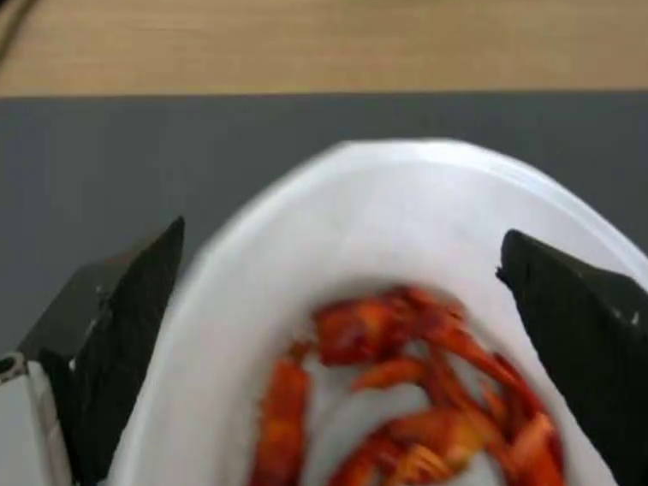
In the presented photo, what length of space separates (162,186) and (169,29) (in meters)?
0.121

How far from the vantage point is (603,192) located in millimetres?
331

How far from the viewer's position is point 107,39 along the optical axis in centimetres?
33.3

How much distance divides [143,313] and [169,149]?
215mm

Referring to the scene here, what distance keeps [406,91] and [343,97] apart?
54 millimetres

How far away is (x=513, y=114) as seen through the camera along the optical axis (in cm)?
34.9

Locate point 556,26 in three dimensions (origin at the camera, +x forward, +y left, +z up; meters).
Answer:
(0.401, -0.222, 0.155)

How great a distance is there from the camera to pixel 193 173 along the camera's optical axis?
293 mm

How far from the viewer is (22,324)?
0.787 ft

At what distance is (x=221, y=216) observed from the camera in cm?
28.3

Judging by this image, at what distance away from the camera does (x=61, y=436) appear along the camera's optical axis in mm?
74

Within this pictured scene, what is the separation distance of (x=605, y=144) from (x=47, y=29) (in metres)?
0.465

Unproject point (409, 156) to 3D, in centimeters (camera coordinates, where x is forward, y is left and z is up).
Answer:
(20.7, -4.2, 3.2)

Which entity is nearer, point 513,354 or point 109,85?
point 513,354

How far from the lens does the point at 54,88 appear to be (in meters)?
0.308

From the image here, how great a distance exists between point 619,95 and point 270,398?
1.198 feet

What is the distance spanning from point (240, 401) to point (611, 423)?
17.8 cm

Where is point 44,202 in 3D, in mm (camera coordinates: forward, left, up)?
(271, 188, 21)

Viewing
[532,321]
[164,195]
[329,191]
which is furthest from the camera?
[164,195]

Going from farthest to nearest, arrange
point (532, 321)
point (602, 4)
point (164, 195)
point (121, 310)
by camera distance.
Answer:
point (602, 4) → point (164, 195) → point (532, 321) → point (121, 310)

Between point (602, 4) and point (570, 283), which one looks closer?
point (570, 283)

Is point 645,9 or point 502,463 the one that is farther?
point 645,9

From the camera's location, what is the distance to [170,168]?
0.961ft
